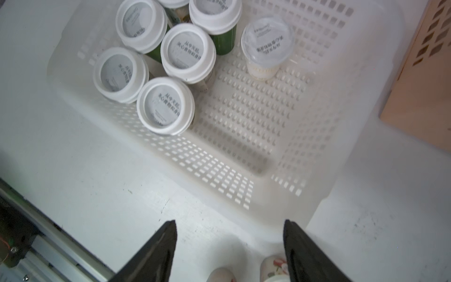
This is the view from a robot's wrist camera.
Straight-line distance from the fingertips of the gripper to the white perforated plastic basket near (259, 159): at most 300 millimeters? Yep.
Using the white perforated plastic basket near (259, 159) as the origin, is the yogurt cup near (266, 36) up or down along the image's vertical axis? Up.
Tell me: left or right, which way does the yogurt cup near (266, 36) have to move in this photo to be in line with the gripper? Left.
